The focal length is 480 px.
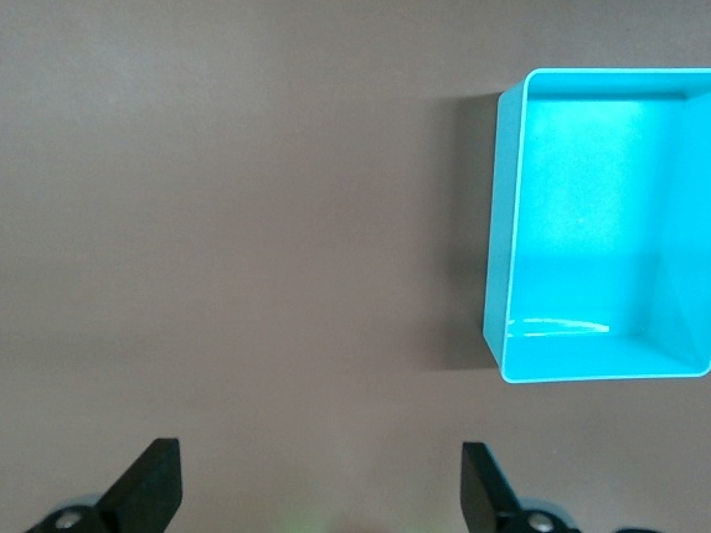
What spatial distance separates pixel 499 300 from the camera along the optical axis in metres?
0.504

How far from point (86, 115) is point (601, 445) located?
2.412 ft

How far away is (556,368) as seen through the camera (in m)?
0.509

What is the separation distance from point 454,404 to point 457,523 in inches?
7.36

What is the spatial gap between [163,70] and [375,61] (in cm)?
21.7

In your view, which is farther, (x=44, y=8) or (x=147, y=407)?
(x=147, y=407)

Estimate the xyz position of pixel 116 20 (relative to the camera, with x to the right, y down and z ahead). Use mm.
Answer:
(-239, -245, 481)

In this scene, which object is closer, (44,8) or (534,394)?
(44,8)

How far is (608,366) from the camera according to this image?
51.6 cm

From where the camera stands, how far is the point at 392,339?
1.903ft

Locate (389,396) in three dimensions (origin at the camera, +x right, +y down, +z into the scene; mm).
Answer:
(42, 163, 599)

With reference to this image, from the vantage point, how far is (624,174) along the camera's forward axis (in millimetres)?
547

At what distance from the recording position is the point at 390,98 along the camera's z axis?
19.97 inches

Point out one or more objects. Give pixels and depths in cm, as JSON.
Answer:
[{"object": "blue box", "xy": [611, 223], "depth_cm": 56.1}]

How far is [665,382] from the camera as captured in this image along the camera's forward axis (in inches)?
23.98

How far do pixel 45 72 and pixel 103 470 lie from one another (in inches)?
18.87

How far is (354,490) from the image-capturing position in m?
0.636
